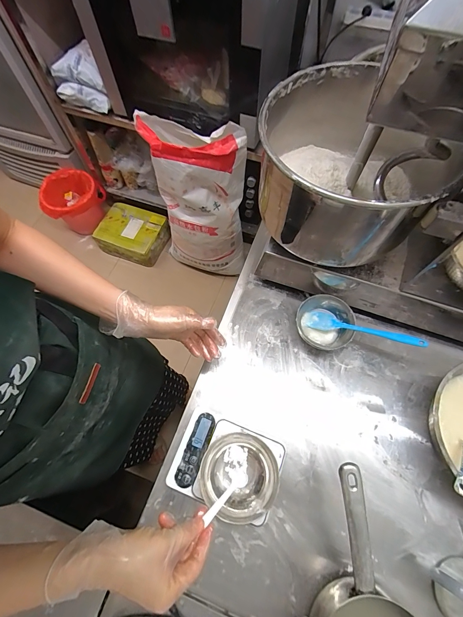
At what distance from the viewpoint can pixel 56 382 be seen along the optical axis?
0.407 m

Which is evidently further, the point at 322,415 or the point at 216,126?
the point at 216,126

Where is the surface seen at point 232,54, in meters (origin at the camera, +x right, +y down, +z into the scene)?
(0.002, -0.784, 0.888)

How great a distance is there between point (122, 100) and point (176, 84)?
216 millimetres

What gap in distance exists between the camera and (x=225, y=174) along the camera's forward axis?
101.9 cm

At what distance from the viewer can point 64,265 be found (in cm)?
40.7

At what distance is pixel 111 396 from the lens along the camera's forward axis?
539mm

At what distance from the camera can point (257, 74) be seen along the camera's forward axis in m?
0.874

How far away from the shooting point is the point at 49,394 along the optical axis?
396mm

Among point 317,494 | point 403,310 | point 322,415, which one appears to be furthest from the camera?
point 403,310

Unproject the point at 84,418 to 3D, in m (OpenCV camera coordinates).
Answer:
(-0.245, 0.184, 0.481)

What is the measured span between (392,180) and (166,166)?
0.705 m

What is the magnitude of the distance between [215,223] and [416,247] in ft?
2.576

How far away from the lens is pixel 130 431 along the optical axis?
0.670 meters

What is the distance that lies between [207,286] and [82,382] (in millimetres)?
1172

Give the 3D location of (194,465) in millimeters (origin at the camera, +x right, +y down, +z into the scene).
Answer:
(-62, 266, 488)

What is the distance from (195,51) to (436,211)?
40.62 inches

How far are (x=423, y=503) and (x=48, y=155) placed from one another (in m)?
1.966

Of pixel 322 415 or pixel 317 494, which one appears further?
pixel 322 415

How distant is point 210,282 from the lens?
1586 millimetres

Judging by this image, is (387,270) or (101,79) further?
(101,79)

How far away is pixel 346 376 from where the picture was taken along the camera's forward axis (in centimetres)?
56.3

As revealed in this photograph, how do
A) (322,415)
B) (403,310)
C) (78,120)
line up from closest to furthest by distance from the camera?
(322,415), (403,310), (78,120)
